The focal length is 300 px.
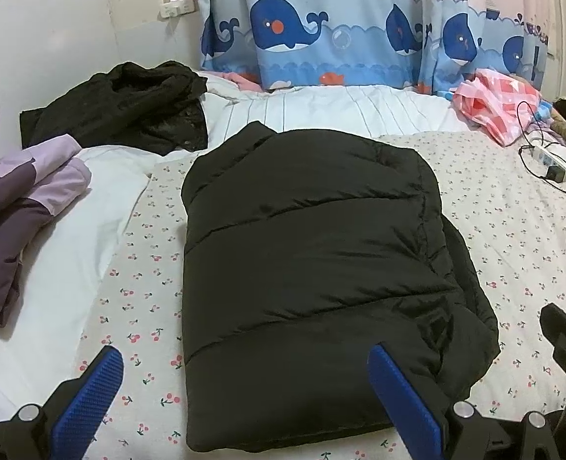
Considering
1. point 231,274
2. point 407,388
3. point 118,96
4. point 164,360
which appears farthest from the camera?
point 118,96

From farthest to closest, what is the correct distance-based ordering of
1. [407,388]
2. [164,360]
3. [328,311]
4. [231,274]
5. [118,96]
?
1. [118,96]
2. [164,360]
3. [231,274]
4. [328,311]
5. [407,388]

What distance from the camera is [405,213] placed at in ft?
0.828

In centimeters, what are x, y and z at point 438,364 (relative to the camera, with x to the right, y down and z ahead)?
(11.4, 9.0, 17.8)

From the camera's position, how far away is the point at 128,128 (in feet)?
2.237

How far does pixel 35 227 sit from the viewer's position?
11.63 inches

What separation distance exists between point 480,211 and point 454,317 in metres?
0.395

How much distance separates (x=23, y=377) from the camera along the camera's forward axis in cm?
20.8

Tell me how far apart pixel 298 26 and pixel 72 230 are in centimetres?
106.0

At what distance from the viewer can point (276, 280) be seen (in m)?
0.208

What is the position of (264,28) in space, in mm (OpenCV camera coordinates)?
(-42, -761, 951)

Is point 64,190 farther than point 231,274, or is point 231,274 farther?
point 64,190

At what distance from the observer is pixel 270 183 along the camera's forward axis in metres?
0.289

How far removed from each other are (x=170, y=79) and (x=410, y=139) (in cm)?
66.3

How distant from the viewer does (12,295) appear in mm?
231

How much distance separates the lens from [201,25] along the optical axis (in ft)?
3.232

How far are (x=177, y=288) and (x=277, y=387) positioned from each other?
0.257 m

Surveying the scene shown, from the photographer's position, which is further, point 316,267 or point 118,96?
point 118,96

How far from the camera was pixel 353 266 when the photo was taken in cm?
20.6

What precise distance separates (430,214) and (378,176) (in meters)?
0.063

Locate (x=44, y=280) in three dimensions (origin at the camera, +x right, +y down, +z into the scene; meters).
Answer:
(-0.304, 0.057, 0.295)

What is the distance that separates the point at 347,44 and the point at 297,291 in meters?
1.160
